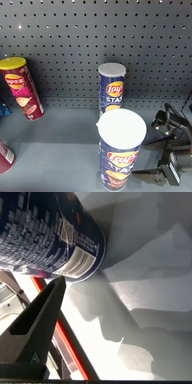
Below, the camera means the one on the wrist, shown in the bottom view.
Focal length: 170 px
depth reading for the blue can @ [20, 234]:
0.079 m
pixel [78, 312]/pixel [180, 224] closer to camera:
pixel [180, 224]
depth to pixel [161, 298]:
0.147 m
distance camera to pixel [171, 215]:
0.152 m
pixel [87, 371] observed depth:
0.166 m
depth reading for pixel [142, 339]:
0.150 m
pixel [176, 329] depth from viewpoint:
0.140 m
